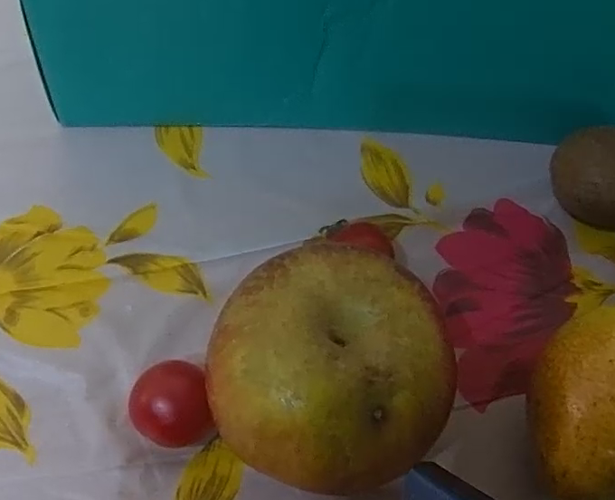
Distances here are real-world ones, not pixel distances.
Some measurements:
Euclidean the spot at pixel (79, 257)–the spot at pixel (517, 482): 175 millimeters
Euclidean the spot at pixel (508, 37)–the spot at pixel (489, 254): 82 millimeters
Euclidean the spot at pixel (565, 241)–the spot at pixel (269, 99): 132 millimeters
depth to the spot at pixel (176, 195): 255 millimeters
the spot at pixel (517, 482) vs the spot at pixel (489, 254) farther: the spot at pixel (489, 254)
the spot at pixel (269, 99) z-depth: 260 millimeters
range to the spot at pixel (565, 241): 264 millimeters
